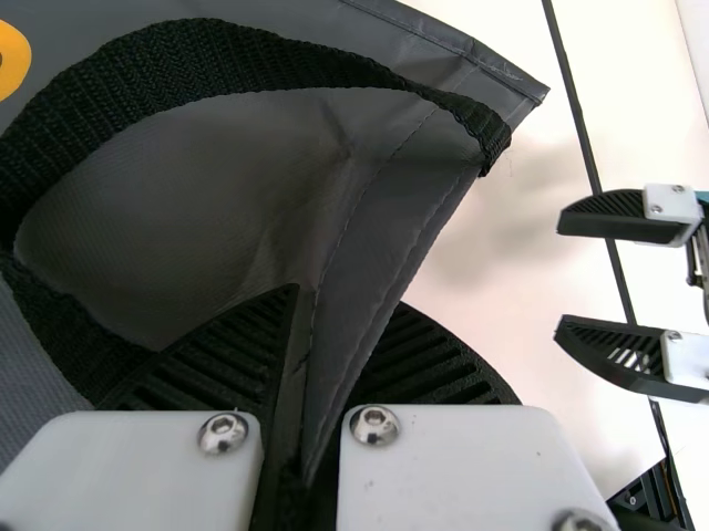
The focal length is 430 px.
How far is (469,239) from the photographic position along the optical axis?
1.282 ft

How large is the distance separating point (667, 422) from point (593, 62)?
43.6 centimetres

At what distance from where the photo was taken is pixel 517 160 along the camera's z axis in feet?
1.43

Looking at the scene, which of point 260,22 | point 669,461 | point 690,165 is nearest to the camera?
point 260,22

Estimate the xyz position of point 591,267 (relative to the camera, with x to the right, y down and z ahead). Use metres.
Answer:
(0.255, 0.009, 0.463)

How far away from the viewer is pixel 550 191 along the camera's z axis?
0.45 m

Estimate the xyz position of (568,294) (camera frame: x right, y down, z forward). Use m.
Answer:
(0.219, 0.037, 0.440)

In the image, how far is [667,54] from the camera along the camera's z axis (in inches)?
23.93

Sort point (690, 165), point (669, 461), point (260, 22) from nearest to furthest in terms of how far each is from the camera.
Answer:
point (260, 22) → point (669, 461) → point (690, 165)

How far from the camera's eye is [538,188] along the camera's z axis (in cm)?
44.2

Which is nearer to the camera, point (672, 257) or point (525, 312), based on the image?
point (525, 312)

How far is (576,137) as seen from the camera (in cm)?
48.7

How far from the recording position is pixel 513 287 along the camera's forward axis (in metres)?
0.41

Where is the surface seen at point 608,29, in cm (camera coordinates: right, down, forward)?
(32.7, -29.5, 54.9)

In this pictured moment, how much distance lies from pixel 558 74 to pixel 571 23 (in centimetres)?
8.0

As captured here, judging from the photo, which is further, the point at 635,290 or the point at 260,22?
the point at 635,290

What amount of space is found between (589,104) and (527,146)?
136 millimetres

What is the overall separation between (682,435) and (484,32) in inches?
20.21

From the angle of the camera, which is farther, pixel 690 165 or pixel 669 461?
pixel 690 165

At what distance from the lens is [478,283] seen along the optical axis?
1.270 ft

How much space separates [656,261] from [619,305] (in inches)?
3.87

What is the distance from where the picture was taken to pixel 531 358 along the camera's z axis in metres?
0.40

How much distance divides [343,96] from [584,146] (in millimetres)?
372
